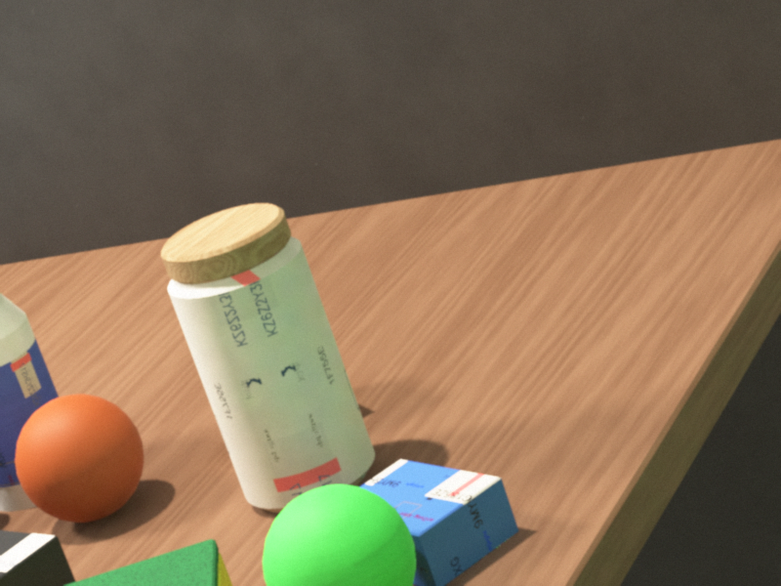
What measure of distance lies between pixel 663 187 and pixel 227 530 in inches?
15.86

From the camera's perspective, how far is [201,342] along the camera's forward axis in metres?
1.234

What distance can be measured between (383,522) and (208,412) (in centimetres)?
34.7

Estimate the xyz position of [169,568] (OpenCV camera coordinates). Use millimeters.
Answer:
(-100, 124, 1154)

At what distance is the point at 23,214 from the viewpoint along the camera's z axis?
179.5 centimetres

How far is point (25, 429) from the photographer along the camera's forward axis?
1.316m

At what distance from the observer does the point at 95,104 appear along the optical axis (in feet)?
5.676

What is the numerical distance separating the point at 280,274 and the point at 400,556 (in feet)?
0.606

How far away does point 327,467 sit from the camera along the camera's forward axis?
4.101 ft

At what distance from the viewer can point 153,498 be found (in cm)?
133.6

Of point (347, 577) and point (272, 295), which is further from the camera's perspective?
point (272, 295)

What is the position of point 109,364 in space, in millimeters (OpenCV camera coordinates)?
(-170, 44, 1552)

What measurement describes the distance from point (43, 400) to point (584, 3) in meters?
0.426

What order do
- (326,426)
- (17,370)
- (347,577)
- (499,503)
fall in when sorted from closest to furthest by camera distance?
(347,577) → (499,503) → (326,426) → (17,370)

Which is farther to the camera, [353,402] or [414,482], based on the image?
[353,402]

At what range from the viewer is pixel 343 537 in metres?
1.084

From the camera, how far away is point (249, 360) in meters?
1.227
